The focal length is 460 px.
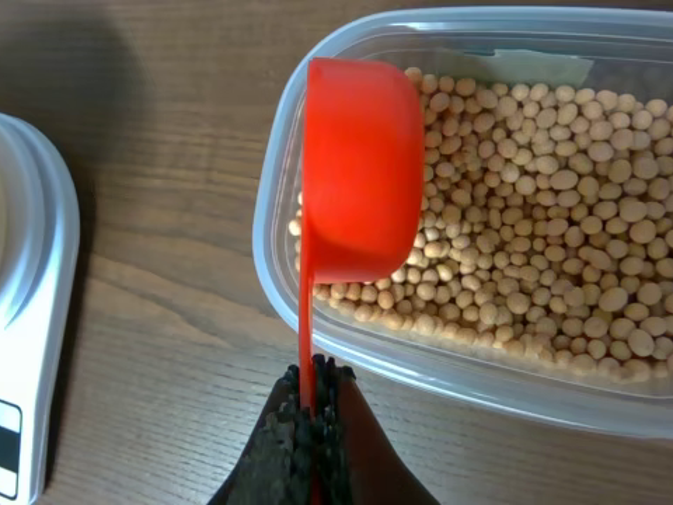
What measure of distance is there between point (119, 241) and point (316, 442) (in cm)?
21.8

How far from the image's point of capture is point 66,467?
0.815 ft

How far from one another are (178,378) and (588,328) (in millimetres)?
190

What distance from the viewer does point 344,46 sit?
15.4 centimetres

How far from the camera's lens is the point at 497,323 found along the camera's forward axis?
0.163 metres

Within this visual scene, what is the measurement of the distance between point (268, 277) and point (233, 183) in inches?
3.95

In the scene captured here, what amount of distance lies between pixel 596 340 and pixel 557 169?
58 millimetres

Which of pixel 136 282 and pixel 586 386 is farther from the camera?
pixel 136 282

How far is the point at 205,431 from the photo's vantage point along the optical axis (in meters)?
0.231

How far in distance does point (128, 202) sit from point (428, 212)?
17.3cm

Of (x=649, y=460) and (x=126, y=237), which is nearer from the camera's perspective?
(x=649, y=460)

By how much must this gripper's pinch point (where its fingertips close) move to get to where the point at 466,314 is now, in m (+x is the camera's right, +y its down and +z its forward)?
(0.053, -0.012, 0.071)

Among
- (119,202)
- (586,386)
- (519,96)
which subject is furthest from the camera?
(119,202)

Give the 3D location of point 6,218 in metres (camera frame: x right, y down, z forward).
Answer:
(-0.164, -0.017, 0.213)

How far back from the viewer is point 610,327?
0.498 ft

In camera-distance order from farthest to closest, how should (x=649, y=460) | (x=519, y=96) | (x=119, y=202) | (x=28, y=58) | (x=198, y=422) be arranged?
(x=28, y=58) > (x=119, y=202) > (x=198, y=422) > (x=649, y=460) > (x=519, y=96)

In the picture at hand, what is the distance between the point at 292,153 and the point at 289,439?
0.358 ft

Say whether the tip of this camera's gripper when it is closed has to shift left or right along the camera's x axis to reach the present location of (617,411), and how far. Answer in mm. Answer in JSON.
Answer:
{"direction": "right", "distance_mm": 84}

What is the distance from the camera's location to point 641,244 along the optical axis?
15.4 centimetres

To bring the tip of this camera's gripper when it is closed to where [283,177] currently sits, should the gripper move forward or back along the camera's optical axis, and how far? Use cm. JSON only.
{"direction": "forward", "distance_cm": 6.4}

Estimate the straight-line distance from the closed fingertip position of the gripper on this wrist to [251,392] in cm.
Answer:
14.1

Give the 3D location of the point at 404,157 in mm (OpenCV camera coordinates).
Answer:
(15, -21, 104)

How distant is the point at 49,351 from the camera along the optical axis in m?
0.237

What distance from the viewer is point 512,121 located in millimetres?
162

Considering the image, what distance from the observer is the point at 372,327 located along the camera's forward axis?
156 mm

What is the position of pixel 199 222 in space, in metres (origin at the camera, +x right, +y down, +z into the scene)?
(-0.074, -0.016, 0.240)

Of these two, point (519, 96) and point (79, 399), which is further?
point (79, 399)
